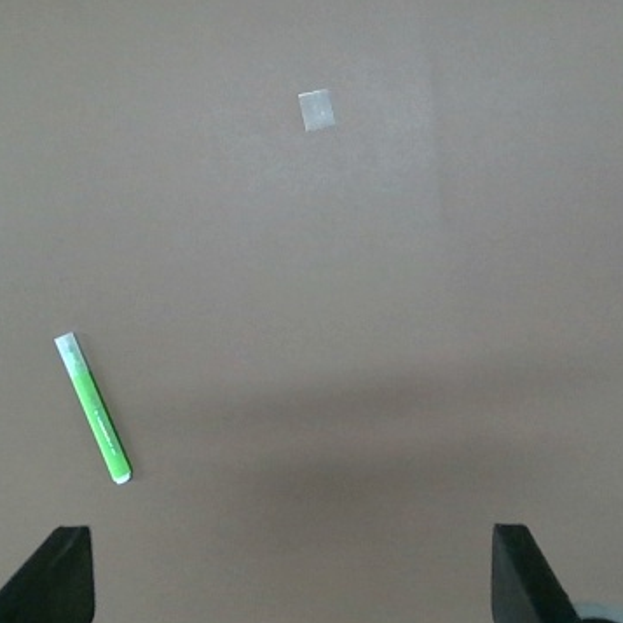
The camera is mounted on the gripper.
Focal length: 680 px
Prompt: For the green pen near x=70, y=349, what's the left/right correction for the gripper?
A) left: 21 cm
B) right: 21 cm
Response: A

Prompt: Would the gripper still be short of the green pen after advancing 20 cm in the direction it points?
A) Yes
B) No
Response: A

